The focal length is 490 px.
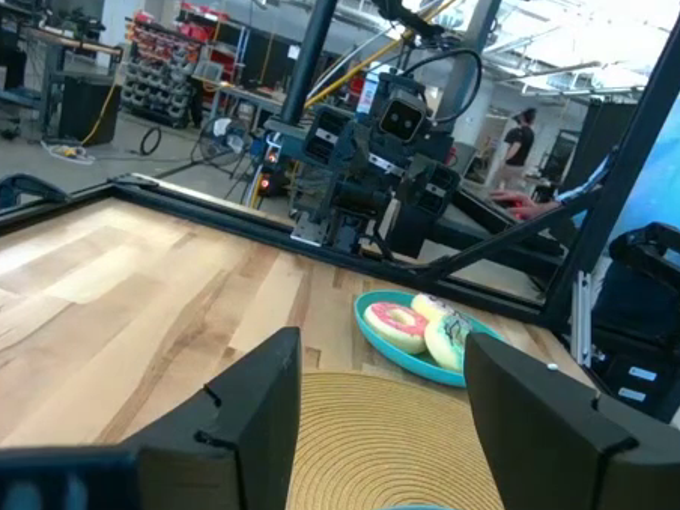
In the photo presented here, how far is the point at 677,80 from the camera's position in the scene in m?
0.64

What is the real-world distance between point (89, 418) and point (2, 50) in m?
3.96

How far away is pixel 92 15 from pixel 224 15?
951mm

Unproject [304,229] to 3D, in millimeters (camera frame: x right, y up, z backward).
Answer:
(-53, 38, -733)

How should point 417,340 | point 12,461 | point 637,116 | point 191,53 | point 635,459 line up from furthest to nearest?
point 191,53 > point 637,116 > point 417,340 > point 635,459 > point 12,461

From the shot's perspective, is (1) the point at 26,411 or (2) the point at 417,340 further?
(2) the point at 417,340

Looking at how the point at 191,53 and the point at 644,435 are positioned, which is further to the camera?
the point at 191,53

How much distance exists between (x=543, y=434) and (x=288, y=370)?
0.141 feet

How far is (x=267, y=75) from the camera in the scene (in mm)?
3817

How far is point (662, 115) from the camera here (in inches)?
25.67

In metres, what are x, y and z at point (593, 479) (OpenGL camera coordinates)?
(0.033, -0.029, -0.062)

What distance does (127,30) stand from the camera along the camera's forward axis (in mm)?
3876

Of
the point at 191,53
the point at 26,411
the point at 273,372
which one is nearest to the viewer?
the point at 273,372

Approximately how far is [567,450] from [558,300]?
29.97 inches

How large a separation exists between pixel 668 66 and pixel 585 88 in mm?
3413

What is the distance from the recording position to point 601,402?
7.2cm

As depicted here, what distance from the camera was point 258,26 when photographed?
147.71 inches

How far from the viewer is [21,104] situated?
340.0 centimetres

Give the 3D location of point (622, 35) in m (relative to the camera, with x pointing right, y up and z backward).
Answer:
(2.023, 1.575, -3.478)

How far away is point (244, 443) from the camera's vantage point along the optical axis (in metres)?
0.06

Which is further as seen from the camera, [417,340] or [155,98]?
[155,98]

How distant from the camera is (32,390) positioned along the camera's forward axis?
1.014 ft
